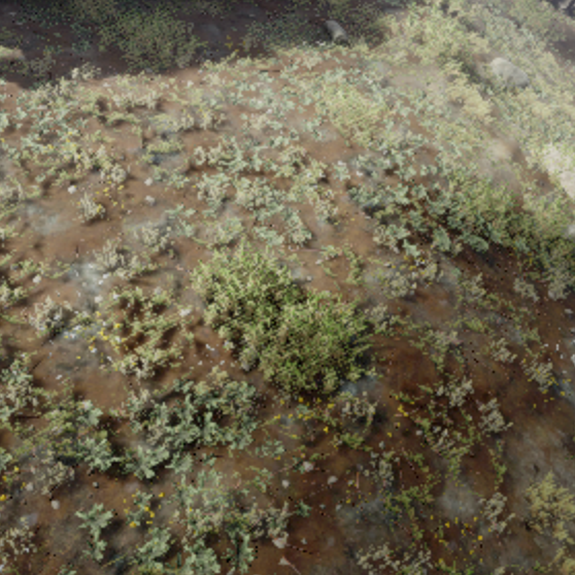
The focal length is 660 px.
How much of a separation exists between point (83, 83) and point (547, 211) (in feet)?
28.3

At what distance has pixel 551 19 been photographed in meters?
20.1

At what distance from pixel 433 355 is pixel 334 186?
3588mm

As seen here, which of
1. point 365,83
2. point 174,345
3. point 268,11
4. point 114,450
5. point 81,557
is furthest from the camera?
point 268,11

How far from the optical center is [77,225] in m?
9.81

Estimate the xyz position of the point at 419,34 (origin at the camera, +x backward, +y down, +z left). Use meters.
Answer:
(-14.57, -5.97, -3.09)

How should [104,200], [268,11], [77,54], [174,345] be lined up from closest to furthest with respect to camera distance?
[174,345] → [104,200] → [77,54] → [268,11]

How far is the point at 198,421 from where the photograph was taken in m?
8.09

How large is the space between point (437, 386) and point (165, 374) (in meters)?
3.52

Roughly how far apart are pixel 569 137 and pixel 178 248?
1024 cm

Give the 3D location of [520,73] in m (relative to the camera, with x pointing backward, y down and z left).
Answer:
(-15.28, -5.34, -5.77)

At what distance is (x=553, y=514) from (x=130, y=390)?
5347mm

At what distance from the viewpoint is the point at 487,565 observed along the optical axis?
7.60 meters

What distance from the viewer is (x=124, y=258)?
9583 millimetres

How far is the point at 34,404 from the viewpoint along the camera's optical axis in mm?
7889

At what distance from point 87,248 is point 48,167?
1.73m

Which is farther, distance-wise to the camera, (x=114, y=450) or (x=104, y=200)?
(x=104, y=200)

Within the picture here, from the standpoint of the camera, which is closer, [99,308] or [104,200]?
[99,308]

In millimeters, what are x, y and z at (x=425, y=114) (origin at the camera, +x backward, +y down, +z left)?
(-12964, -3593, -2846)

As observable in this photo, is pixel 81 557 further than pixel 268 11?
No

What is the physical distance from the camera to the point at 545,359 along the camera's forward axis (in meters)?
9.84

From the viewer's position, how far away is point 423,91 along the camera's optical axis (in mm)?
13392

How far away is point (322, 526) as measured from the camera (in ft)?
24.9
